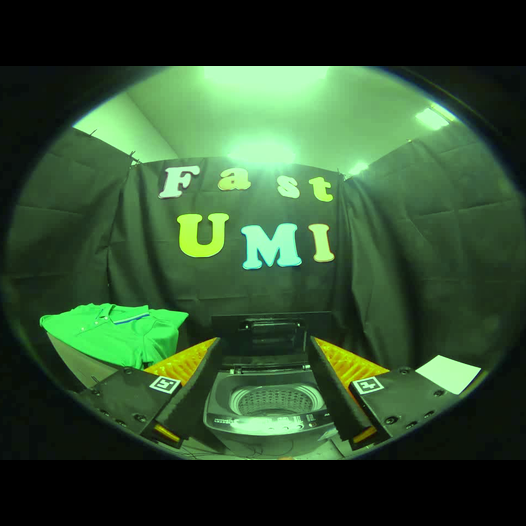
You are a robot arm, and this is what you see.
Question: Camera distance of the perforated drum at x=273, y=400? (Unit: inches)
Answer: 17.3in

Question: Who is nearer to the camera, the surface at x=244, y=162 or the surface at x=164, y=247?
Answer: the surface at x=164, y=247

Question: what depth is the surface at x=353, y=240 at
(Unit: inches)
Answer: 44.2in

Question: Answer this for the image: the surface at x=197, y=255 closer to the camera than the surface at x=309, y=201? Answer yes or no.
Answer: yes

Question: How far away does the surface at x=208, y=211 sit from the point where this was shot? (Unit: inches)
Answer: 43.9in

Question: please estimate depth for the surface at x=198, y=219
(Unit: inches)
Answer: 42.8in

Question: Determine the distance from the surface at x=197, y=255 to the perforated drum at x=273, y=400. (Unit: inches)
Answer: 37.9in

